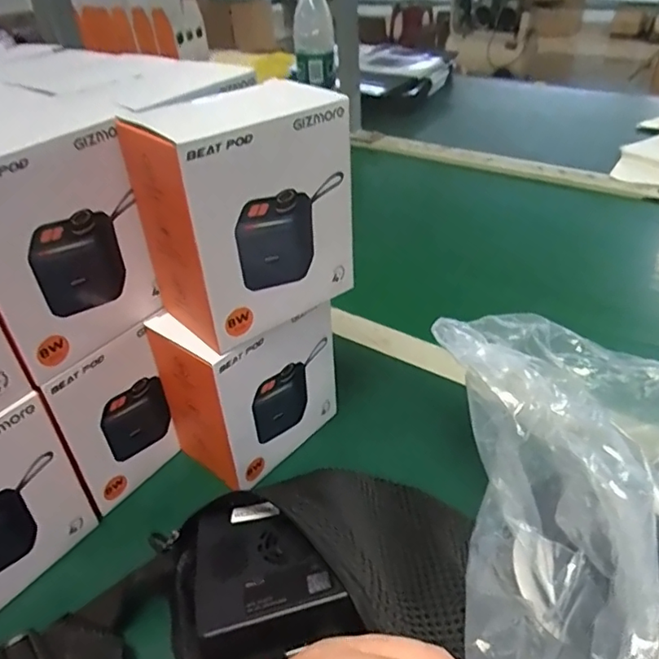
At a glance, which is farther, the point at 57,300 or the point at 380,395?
the point at 380,395

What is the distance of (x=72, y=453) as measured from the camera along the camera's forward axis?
30.8 cm

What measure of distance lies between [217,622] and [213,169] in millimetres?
191

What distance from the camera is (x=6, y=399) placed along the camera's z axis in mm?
266

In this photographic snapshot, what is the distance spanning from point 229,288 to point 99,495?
16.4 centimetres

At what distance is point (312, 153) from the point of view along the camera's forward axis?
0.28 m

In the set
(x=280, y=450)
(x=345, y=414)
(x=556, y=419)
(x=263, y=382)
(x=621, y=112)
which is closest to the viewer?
(x=556, y=419)

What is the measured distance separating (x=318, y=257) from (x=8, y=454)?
18.8 centimetres

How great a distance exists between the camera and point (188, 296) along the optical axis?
0.995 feet

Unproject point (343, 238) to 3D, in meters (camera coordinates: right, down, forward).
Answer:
(0.008, -0.052, 0.316)

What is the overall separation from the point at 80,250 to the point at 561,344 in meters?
0.27

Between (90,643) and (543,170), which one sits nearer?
(90,643)

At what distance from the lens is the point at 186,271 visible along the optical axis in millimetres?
289

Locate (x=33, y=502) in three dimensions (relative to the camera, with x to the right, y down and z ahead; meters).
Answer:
(-0.159, 0.093, 0.295)

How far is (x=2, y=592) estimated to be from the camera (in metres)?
0.30

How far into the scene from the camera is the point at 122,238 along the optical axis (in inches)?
11.49

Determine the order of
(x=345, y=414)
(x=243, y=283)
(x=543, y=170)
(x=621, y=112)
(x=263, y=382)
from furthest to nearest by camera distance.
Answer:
1. (x=621, y=112)
2. (x=543, y=170)
3. (x=345, y=414)
4. (x=263, y=382)
5. (x=243, y=283)

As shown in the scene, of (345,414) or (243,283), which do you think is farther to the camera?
(345,414)

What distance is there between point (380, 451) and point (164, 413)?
0.16 meters

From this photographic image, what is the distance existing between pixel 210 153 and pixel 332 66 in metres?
0.75

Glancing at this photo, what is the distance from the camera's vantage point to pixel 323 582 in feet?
0.77

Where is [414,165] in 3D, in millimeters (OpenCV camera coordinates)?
(130, -251, 850)

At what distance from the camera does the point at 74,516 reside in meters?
0.32
